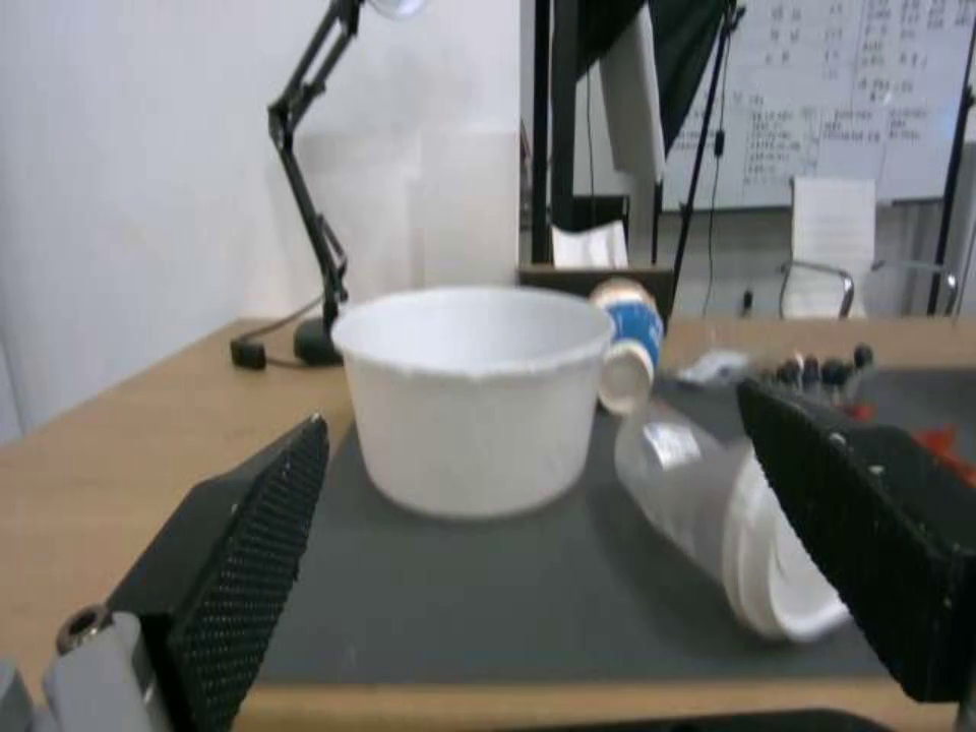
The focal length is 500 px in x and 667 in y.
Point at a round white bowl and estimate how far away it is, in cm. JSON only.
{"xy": [472, 398], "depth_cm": 29.8}
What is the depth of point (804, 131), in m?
2.38
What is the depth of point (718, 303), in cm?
280.8
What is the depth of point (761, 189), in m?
2.44
